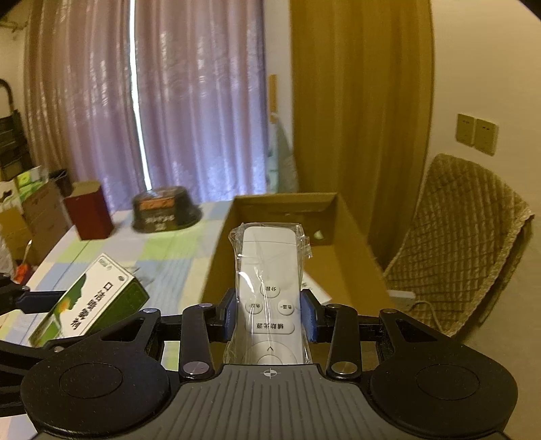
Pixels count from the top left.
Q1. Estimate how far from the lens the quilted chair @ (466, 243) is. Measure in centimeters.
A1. 53.0 cm.

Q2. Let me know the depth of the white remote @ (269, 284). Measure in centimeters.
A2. 14.1 cm.

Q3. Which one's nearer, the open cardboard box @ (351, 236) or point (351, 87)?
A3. The open cardboard box @ (351, 236).

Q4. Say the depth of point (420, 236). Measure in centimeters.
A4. 73.7 cm.

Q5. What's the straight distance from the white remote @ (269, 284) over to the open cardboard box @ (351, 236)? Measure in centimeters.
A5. 29.4 cm.

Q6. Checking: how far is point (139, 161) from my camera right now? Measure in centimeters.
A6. 143.2 cm.

